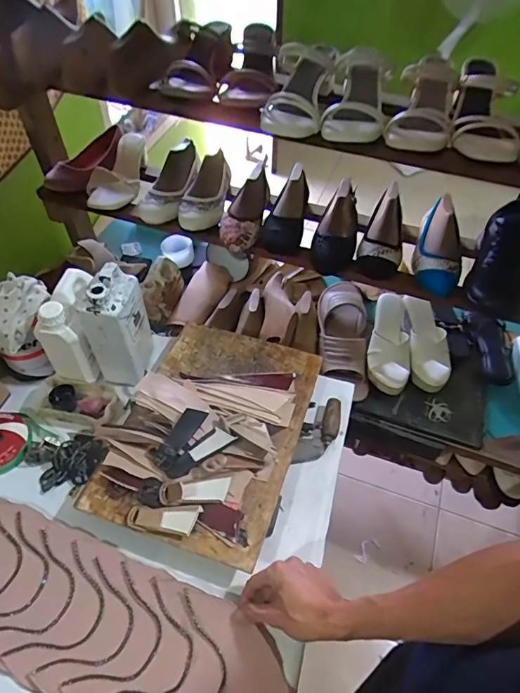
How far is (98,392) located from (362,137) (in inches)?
22.55

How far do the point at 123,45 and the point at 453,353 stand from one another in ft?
2.805

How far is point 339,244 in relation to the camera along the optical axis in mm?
834

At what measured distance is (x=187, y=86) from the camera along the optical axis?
28.51 inches

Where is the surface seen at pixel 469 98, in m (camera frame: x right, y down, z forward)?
(0.322, -0.381, 0.701)

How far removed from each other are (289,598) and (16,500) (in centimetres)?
42.3

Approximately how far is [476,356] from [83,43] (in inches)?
37.19

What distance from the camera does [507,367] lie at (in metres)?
1.012

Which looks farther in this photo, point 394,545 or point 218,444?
point 394,545

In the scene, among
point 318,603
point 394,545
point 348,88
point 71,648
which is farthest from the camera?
point 394,545

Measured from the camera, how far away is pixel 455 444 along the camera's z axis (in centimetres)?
91.8

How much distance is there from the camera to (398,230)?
854mm

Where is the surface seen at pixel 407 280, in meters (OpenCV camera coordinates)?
(0.264, -0.118, 0.815)

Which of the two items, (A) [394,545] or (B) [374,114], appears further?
(A) [394,545]

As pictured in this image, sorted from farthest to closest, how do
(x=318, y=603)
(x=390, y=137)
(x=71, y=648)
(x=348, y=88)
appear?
(x=348, y=88) > (x=390, y=137) > (x=71, y=648) > (x=318, y=603)

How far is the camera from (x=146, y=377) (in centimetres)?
71.1

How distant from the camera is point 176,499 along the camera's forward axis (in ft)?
1.993

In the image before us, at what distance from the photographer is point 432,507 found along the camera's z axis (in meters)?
1.469

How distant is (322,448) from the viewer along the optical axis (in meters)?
0.725

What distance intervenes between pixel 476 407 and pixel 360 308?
0.321 meters

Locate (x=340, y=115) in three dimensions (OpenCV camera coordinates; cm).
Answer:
(11.6, -33.4, 66.0)

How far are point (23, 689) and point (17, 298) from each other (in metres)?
0.520
